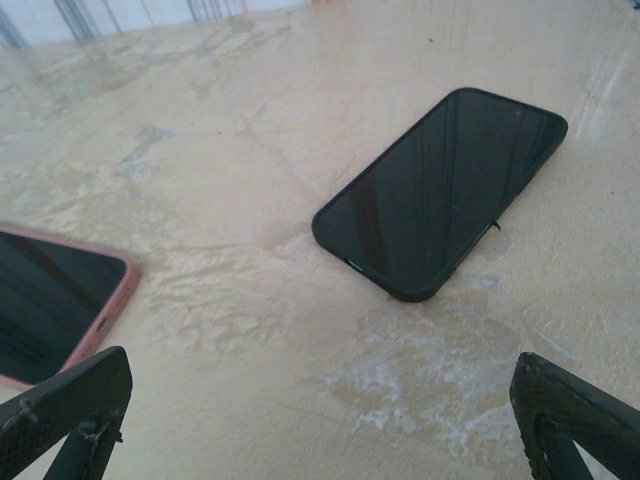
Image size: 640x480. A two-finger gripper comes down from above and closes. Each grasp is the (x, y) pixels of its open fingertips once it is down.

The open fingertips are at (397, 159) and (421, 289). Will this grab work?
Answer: No

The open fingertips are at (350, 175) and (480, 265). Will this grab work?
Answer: Yes

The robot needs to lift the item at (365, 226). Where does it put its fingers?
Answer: [[379, 150], [521, 216]]

